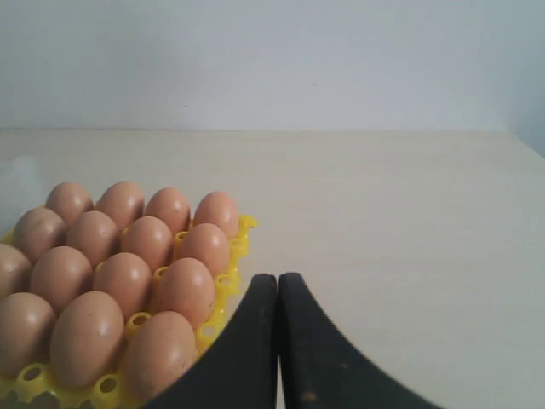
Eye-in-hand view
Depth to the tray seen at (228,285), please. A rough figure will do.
Approx. 33 centimetres.
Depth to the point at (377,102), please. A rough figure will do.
Approx. 68 centimetres.
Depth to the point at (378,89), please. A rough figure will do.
Approx. 66 centimetres.
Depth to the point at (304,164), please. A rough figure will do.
Approx. 60 centimetres.
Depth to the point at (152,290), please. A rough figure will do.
Approx. 31 centimetres.
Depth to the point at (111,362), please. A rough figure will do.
Approx. 26 centimetres.
